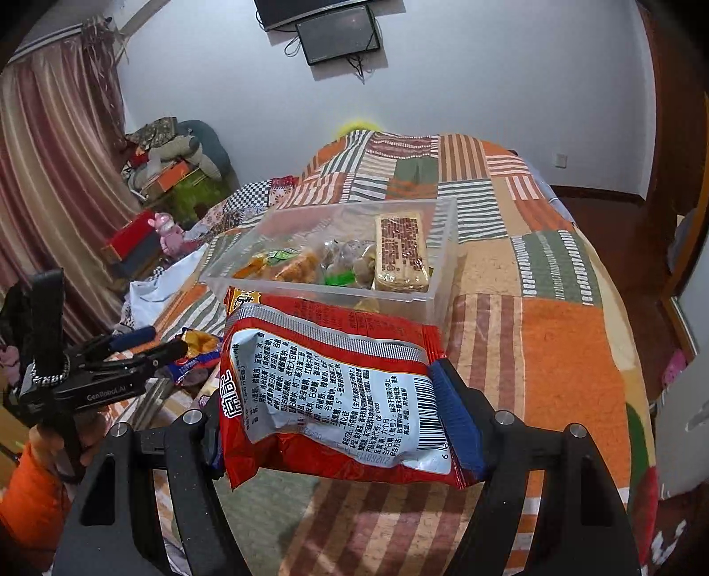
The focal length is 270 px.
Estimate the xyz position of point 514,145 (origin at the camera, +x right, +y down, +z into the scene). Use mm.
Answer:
(942, -839, 1258)

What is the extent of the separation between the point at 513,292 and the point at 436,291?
0.11 m

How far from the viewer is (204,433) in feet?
0.22

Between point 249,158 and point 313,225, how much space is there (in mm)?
1583

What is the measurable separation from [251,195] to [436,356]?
112.3 cm

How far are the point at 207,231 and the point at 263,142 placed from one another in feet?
2.69

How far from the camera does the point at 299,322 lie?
10.1cm

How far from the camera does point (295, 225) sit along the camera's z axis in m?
0.37

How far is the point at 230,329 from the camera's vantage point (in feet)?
0.28

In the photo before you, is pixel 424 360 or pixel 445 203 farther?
pixel 445 203

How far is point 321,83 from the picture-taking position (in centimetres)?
120.8

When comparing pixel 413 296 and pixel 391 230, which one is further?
pixel 391 230

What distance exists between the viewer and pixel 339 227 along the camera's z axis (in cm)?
34.6

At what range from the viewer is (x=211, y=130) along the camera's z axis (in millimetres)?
1412

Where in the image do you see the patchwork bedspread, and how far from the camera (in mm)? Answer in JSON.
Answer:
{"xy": [554, 355], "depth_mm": 180}

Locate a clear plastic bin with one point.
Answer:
(438, 247)

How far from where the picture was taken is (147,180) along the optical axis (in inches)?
47.31

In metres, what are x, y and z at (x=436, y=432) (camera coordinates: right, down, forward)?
(0.029, 0.050, 0.084)

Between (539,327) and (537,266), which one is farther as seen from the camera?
(537,266)
